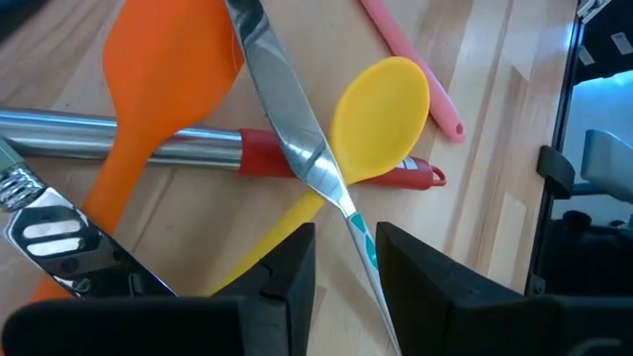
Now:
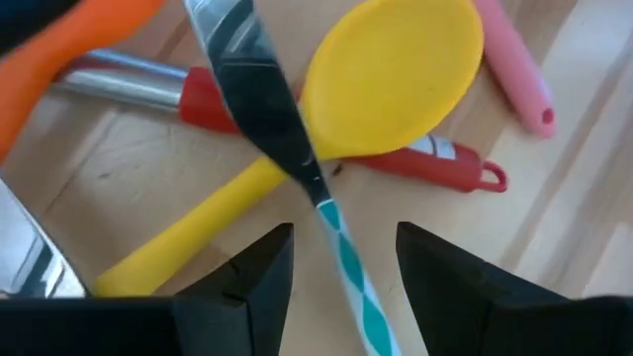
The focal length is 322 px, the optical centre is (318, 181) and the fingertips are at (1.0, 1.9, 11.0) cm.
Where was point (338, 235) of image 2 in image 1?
[365, 236]
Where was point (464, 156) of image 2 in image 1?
[421, 165]
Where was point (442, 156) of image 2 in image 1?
[410, 168]
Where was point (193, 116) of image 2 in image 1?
[251, 167]
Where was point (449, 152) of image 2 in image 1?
[413, 164]
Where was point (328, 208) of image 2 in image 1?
[356, 218]
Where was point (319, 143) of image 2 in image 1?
[344, 173]
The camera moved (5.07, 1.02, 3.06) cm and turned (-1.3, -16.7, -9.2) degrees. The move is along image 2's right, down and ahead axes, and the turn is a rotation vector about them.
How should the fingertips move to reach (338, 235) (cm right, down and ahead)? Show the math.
Same point in image 1: (365, 236)
Lens distortion: small
Without the rotation = (365, 236) rotated by (1.3, 16.7, 9.2) degrees = (457, 248)
Parallax in x = 457 - 338 = 119 px
Pixels from centre = 457 - 318 = 139 px
Depth = (focal length · move right - pixels from centre · move ahead) / parallax = (322 · 5.07 - 139 · 3.06) / 119 = (1632.54 - 425.34) / 119 = 1207.2 / 119 = 10.1 cm
Right of the camera = (x - centre x) · depth / focal length = (338 - 318) · 10.1 / 322 = 0.6 cm
Down from the camera = (y - centre y) · depth / focal length = (235 - 181) · 10.1 / 322 = 1.7 cm
Offset = (right, down, depth) - fingertips = (0.6, 1.7, 10.1) - (1.0, 1.9, 11.0) = (-0.4, -0.2, -0.9) cm
Would the fingertips close on that exact spot? yes
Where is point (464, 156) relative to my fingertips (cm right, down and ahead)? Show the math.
Same point in image 1: (421, 165)
Lens distortion: small
Without the rotation = (421, 165) rotated by (1.3, 16.7, 9.2) degrees = (541, 182)
Parallax in x = 541 - 464 = 77 px
Pixels from centre = 541 - 318 = 223 px
Depth = (focal length · move right - pixels from centre · move ahead) / parallax = (322 · 5.07 - 223 · 3.06) / 77 = (1632.54 - 682.38) / 77 = 950.16 / 77 = 12.3 cm
Right of the camera = (x - centre x) · depth / focal length = (464 - 318) · 12.3 / 322 = 5.6 cm
Down from the camera = (y - centre y) · depth / focal length = (156 - 181) · 12.3 / 322 = -1.0 cm
Offset = (right, down, depth) - fingertips = (5.6, -1.0, 12.3) - (1.0, 1.9, 11.0) = (4.6, -2.9, 1.3) cm
Would the fingertips close on that exact spot? no
